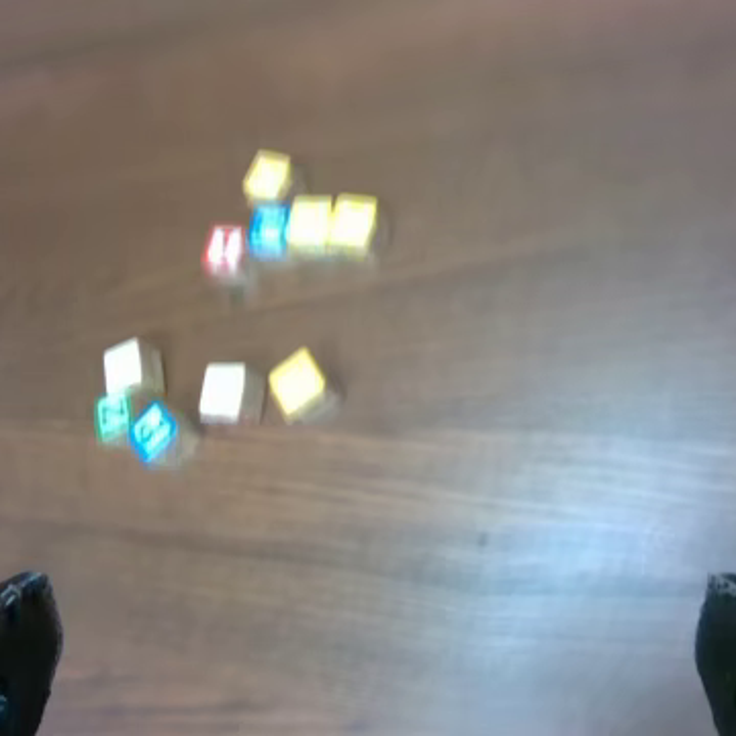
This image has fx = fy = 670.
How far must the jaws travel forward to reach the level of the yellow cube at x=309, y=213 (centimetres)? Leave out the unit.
38.5
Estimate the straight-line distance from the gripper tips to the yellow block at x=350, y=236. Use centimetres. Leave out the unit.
36.2
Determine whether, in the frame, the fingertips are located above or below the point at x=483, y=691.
above
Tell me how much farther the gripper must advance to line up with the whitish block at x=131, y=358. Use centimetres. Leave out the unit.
35.3
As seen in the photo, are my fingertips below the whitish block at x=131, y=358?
yes
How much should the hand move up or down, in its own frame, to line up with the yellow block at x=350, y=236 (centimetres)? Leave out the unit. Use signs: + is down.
3.3
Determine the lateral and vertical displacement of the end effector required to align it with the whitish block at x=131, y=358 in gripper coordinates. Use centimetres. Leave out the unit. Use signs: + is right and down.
[-17.3, 11.8]
